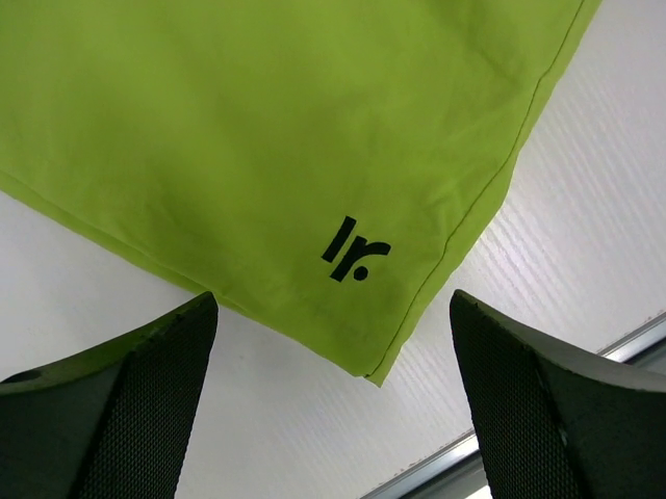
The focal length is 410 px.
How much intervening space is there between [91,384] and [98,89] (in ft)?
0.593

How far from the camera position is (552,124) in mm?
203

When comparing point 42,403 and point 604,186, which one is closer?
point 42,403

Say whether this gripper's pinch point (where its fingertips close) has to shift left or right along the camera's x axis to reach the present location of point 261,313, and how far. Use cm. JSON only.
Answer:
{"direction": "left", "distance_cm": 3.4}

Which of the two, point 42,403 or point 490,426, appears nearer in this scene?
point 42,403

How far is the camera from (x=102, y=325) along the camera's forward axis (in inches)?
8.44

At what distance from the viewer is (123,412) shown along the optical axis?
85 mm

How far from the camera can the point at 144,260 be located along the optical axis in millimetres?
209

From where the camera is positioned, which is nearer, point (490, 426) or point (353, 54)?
point (490, 426)

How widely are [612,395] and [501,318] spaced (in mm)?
53

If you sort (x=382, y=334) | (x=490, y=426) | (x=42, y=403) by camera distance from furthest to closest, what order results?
(x=382, y=334) → (x=490, y=426) → (x=42, y=403)

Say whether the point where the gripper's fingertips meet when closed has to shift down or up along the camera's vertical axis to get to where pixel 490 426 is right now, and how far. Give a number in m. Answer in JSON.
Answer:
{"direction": "down", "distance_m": 0.032}

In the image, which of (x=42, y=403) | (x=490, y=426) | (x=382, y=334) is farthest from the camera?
(x=382, y=334)

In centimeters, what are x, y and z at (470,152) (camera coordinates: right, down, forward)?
(6.6, -4.6, 19.3)

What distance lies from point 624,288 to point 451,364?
99 millimetres

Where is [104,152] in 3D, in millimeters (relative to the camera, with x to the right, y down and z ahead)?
(-115, -49, 203)

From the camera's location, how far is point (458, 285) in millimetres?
209

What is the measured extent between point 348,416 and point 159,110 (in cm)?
18.4

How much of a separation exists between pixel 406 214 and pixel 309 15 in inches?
4.19

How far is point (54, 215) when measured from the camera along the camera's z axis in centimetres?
20.9

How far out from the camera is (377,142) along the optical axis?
19.7 centimetres

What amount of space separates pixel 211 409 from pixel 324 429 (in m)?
0.061

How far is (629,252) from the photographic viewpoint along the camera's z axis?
20.7 cm

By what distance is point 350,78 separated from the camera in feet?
0.646

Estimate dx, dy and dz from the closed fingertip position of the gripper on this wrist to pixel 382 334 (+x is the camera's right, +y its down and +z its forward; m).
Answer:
(0.025, 0.022, 0.040)

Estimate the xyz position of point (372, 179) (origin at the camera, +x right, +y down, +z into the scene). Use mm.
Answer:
(19, -34, 198)

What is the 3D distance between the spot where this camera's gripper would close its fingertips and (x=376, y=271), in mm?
51
